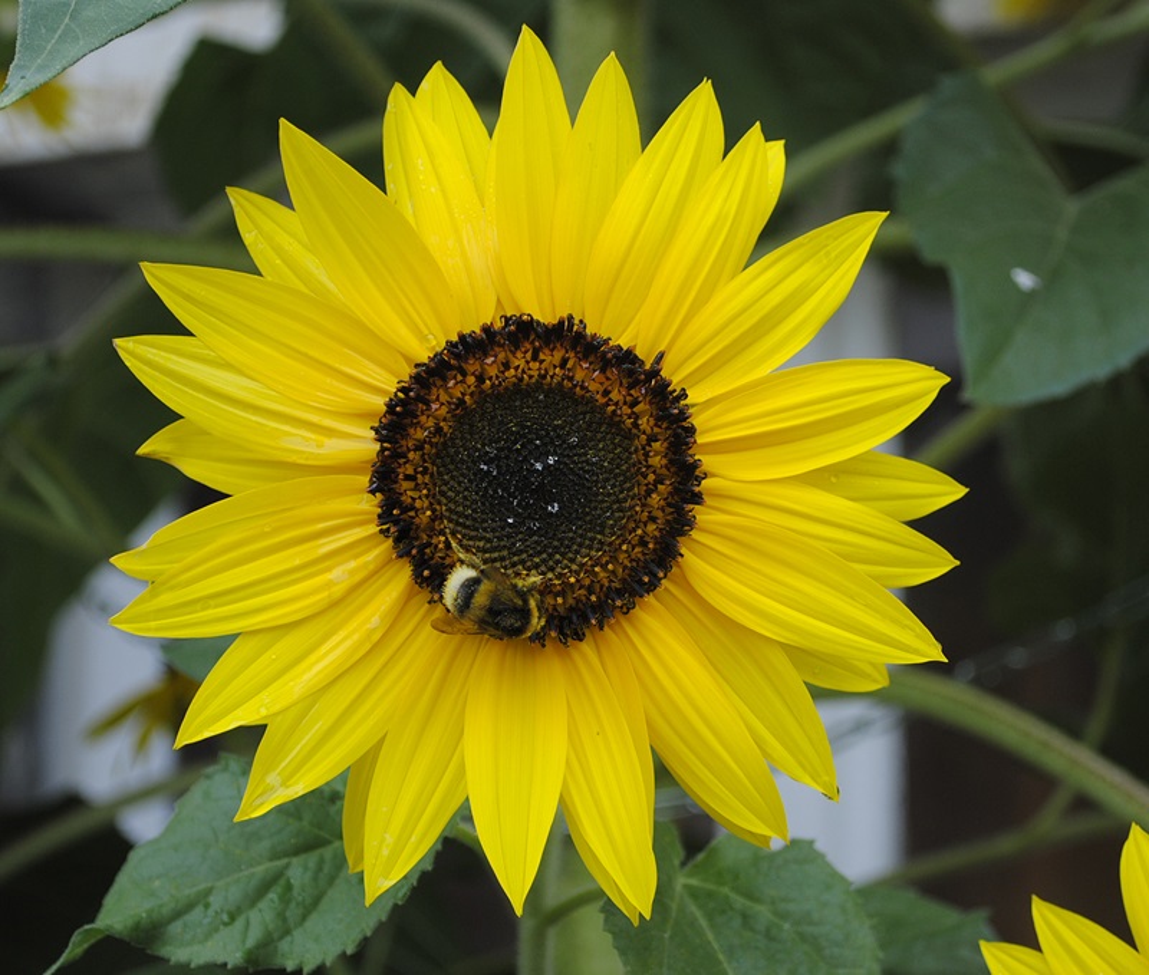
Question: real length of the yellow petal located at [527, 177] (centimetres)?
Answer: I'd say 3.8cm.

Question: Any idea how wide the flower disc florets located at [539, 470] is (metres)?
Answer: Something like 0.046m.

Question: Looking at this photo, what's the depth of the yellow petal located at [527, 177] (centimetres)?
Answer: The yellow petal located at [527, 177] sits about 30.2cm away.

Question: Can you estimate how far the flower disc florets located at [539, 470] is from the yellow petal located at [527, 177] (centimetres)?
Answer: Best guess: 4.7cm.

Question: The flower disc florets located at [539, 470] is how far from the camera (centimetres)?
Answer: 32.6cm, roughly.

